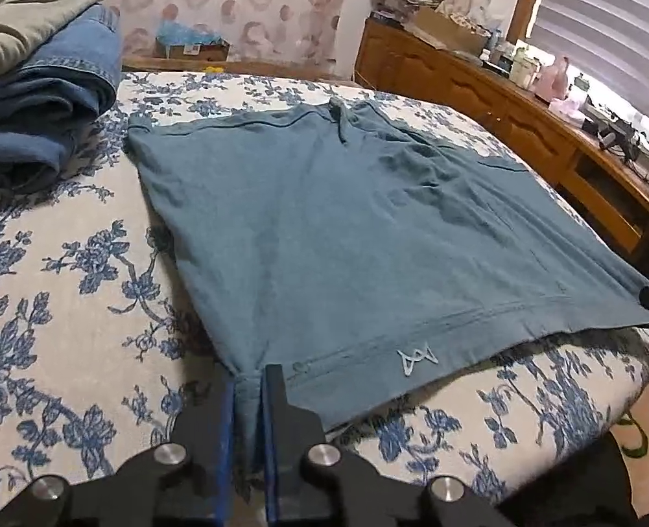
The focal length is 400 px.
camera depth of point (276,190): 0.253 m
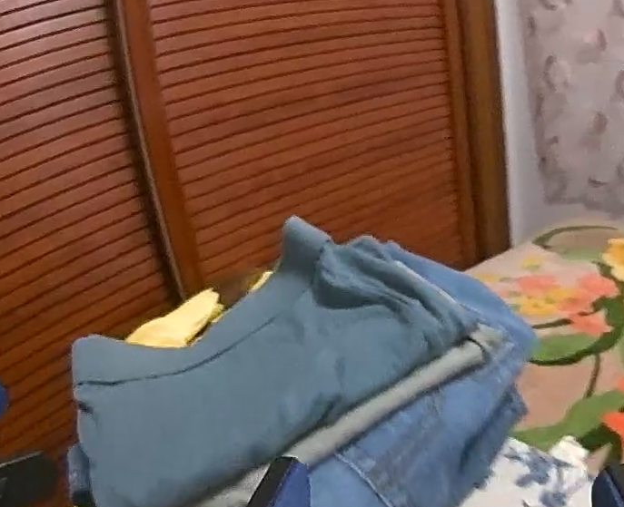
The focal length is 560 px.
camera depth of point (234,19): 0.834 m
